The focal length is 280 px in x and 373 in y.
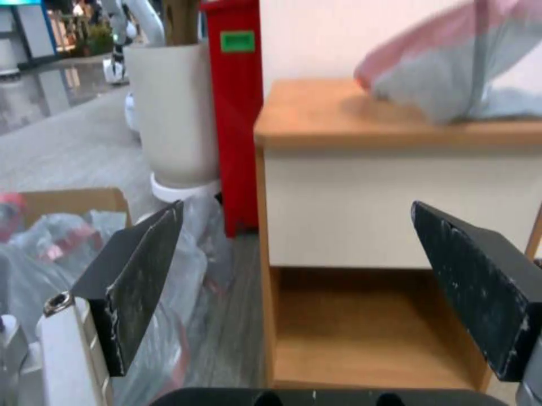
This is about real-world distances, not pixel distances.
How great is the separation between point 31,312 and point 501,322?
0.531 meters

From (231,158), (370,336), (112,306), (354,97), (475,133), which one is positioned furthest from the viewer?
(231,158)

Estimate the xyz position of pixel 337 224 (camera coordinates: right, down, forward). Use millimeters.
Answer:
(92, 21, 389)

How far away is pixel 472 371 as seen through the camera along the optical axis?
506mm

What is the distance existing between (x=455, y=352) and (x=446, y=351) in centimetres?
1.5

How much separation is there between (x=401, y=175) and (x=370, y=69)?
4.34 inches

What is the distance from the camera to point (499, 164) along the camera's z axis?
33.5 cm

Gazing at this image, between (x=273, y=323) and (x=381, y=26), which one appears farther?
(x=381, y=26)

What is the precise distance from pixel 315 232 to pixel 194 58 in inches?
28.40

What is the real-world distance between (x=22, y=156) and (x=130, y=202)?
1.187m

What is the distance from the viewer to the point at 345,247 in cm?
40.3

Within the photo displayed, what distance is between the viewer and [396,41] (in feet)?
1.055

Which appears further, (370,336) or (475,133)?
(370,336)

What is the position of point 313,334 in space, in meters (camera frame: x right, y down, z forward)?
(0.092, 0.212, 0.602)

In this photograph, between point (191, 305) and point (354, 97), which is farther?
point (191, 305)

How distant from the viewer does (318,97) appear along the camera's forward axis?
475mm

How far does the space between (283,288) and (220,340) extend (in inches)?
7.34

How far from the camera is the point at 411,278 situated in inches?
27.89

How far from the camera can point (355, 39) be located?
0.621m

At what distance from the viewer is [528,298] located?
68 millimetres

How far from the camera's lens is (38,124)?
7.759 feet

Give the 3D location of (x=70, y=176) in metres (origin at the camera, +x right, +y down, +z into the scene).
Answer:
(-1.116, -0.120, 1.516)

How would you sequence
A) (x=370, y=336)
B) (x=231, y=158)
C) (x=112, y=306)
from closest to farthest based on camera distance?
(x=112, y=306)
(x=370, y=336)
(x=231, y=158)
